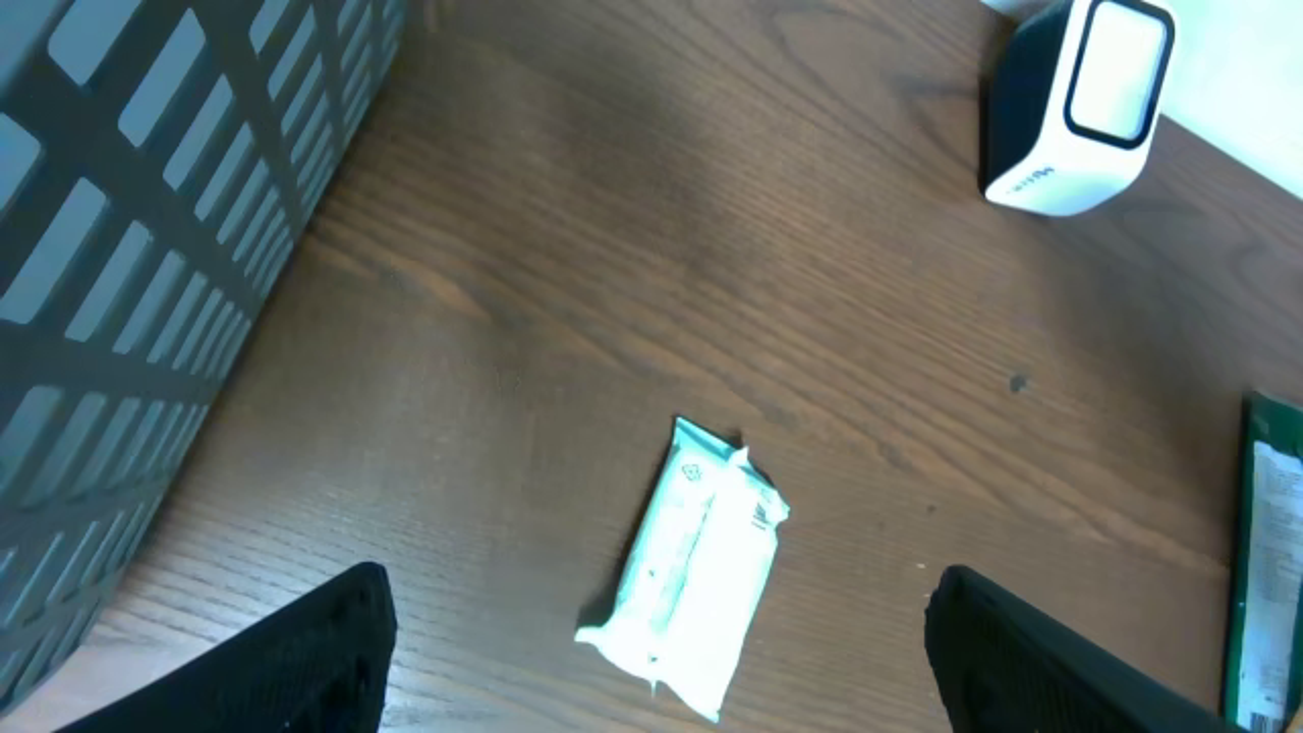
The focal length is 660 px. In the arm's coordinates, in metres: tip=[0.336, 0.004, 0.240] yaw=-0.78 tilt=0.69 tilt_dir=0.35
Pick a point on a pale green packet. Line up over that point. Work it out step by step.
Pale green packet: at (672, 634)
Going straight down, the gripper lands at: (482, 508)
Offset right in the picture ≈ 0.092 m
Offset up in the picture ≈ -0.060 m
Picture right, in the arm's axes = (cos(yaw), sin(yaw)) = (cos(-0.78), sin(-0.78)) = (0.711, -0.703)
Picture up, in the arm's axes = (-sin(yaw), cos(yaw)) = (0.703, 0.711)
Move = offset right × picture right + offset up × picture up = 0.092 × (0.711, -0.703) + (-0.060) × (0.703, 0.711) = (0.023, -0.107) m
Goal = tip + move = (0.336, 0.004) + (0.023, -0.107) = (0.359, -0.103) m
Length of the move = √(0.023² + (-0.107)²) = 0.109 m
Lined up already (within 0.02 m)? 0.109 ≥ 0.02, so no
